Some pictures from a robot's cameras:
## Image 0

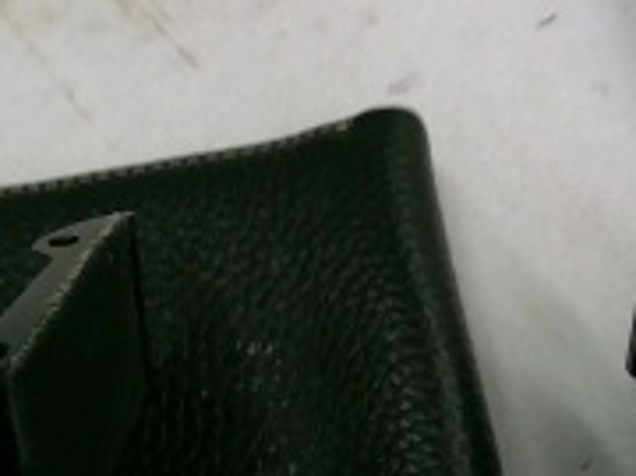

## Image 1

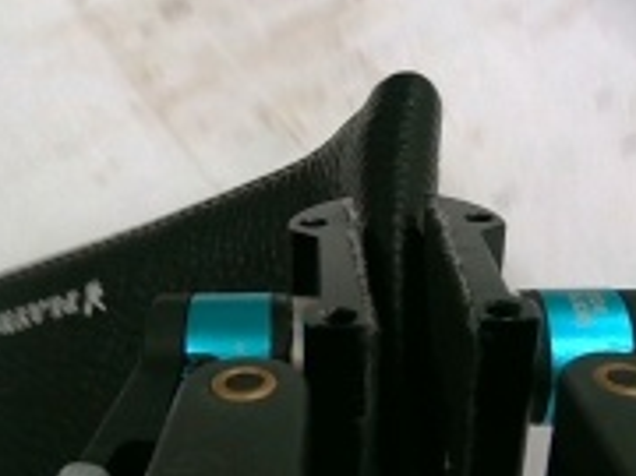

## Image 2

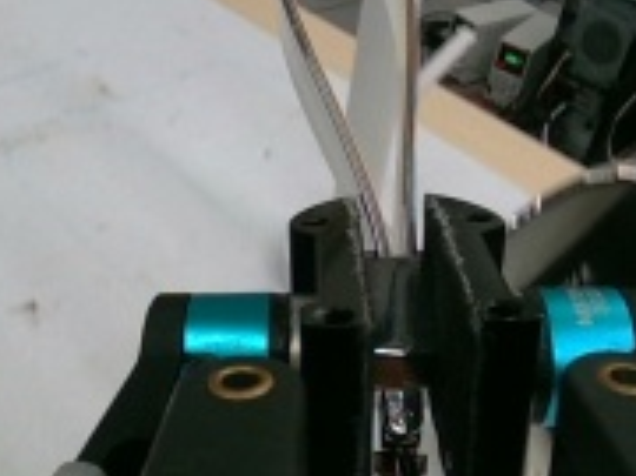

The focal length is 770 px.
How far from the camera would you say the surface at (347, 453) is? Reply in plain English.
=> The surface at (347, 453) has a depth from the camera of 90 mm.
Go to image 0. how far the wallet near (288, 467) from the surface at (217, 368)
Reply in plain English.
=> As the crow flies, the wallet near (288, 467) to the surface at (217, 368) is 17 mm.
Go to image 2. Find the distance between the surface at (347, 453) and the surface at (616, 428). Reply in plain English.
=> The vector from the surface at (347, 453) to the surface at (616, 428) has a length of 34 mm.
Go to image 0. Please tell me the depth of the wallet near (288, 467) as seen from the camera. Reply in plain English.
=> The z-distance from the camera to the wallet near (288, 467) is 93 mm.
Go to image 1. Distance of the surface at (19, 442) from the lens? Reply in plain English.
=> Looking through the camera, the surface at (19, 442) is about 136 mm away.
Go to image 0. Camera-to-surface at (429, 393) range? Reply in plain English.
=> From where the picture was taken, the surface at (429, 393) is about 95 mm away.
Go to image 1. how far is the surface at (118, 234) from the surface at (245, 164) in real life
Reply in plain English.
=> distance from the surface at (245, 164) to the surface at (118, 234) is roughly 33 mm
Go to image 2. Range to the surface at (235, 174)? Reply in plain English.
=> The surface at (235, 174) sits 402 mm from the camera.
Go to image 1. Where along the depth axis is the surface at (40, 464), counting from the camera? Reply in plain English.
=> The surface at (40, 464) lies at roughly 130 mm from the camera.
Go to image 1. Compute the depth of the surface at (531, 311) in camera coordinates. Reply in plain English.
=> Along the camera's viewing axis, the surface at (531, 311) is 86 mm out.
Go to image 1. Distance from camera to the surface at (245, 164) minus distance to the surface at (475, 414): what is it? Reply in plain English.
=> The surface at (245, 164) sits deeper in the scene than the surface at (475, 414), by 90 mm.
